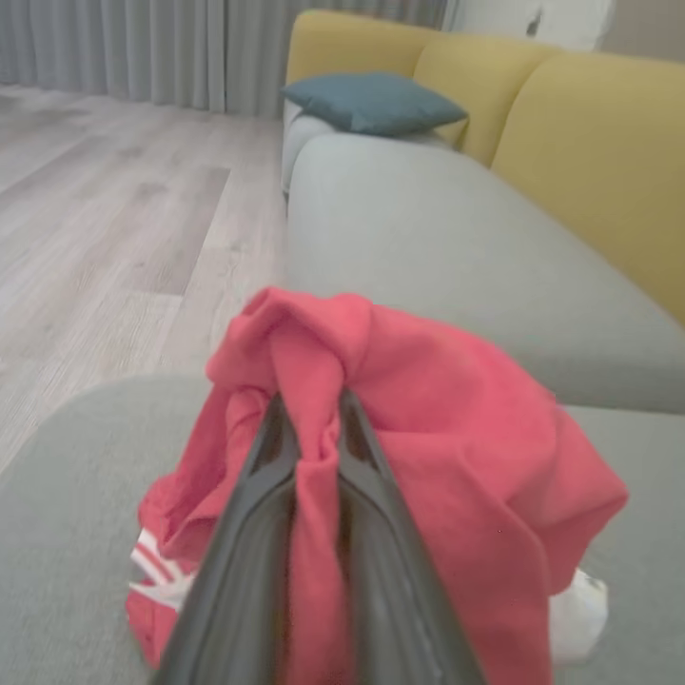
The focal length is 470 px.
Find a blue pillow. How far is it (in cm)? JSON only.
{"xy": [373, 103], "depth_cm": 146.2}
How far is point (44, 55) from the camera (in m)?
3.038
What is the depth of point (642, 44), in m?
1.295
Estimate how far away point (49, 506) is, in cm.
29.4
